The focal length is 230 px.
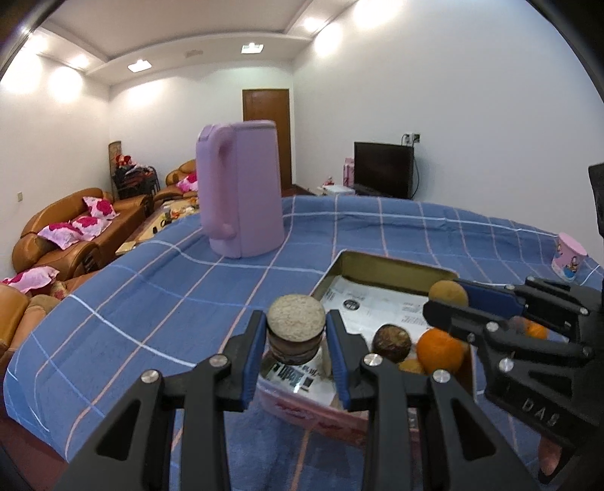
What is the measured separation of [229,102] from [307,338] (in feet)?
14.756

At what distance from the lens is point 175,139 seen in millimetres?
3322

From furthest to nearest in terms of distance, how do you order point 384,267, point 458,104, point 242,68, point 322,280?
point 242,68
point 458,104
point 384,267
point 322,280

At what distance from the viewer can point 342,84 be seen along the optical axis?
2.140m

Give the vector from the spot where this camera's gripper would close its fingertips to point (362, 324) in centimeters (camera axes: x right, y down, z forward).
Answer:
(7.1, 3.4, 9.7)

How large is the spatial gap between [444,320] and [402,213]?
35.8 centimetres

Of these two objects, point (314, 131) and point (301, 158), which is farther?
point (301, 158)

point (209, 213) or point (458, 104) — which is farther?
point (458, 104)

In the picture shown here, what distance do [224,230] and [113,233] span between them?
2205 millimetres

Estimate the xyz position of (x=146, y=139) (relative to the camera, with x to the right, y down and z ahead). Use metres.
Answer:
(-2.678, -2.138, 3.098)

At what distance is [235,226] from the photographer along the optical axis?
34.2 centimetres

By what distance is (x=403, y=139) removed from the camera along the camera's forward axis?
5.023ft

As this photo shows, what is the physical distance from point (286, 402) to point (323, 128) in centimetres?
341.0

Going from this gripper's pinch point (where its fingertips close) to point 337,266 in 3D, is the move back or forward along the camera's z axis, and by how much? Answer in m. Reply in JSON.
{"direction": "forward", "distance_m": 0.138}

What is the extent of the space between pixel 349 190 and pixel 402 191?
0.674 meters

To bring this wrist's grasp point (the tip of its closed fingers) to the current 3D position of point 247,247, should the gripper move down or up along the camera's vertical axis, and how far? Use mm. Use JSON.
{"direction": "up", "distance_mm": 52}

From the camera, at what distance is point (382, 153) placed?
166.4cm

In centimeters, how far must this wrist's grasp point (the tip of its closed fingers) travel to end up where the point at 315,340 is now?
2.0

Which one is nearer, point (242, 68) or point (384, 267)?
point (384, 267)

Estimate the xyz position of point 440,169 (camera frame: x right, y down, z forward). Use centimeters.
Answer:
(101.8, -62.1, 130.1)

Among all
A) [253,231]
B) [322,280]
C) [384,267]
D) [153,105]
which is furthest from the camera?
[153,105]

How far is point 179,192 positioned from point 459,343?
3.410 m

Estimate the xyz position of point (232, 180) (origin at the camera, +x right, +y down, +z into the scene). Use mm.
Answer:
(-91, -113, 312)

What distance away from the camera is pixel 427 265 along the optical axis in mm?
239

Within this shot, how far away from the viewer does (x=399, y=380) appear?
0.215 ft

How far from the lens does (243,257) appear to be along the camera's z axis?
37.0cm

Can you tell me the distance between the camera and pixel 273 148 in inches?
13.63
